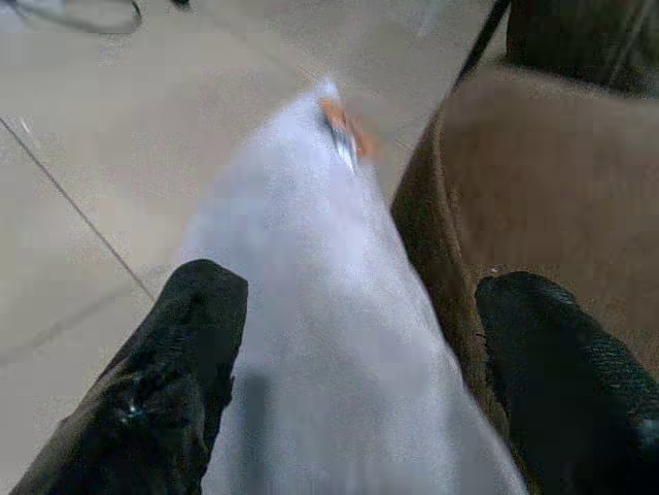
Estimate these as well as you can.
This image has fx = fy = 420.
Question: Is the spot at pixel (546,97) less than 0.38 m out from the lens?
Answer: Yes.

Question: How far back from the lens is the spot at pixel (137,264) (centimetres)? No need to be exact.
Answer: 58

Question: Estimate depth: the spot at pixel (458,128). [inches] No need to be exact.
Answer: 11

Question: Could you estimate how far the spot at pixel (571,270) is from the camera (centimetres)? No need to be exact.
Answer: 18

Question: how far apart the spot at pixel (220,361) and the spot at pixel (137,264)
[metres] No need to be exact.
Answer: 0.56

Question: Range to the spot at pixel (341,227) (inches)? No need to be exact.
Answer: 7

